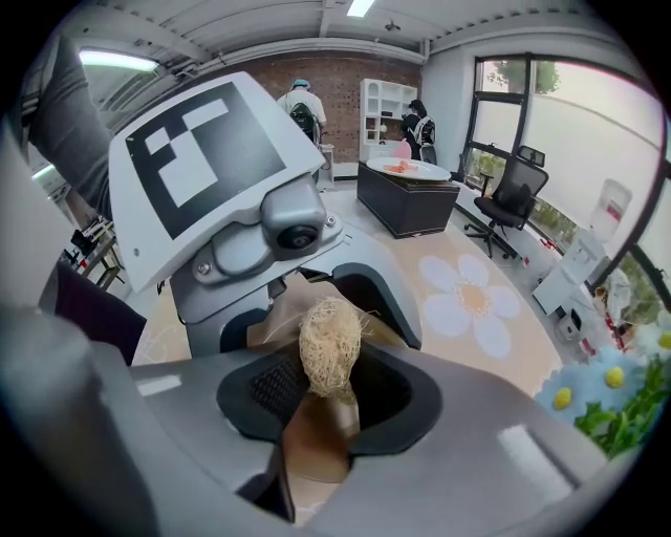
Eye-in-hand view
Need to know if the surface at x=388, y=209 is further from the camera than the surface at x=456, y=145. (Y/N)
N
Which would the camera see as farther away: the surface at x=457, y=274 or the surface at x=232, y=310?
The surface at x=457, y=274
Compute the depth of the surface at x=433, y=236 in camera coordinates. Roughly is fine.
281 millimeters
What depth would a depth sensor at the camera report for the surface at x=460, y=215? Roughly is fine.
1961 millimeters
Let me check the distance from the surface at x=460, y=215 to the surface at x=388, y=209. Roughly is fine.
2543 millimeters
Is the camera more than 100 millimeters away from the surface at x=402, y=236? (Y/N)
Y
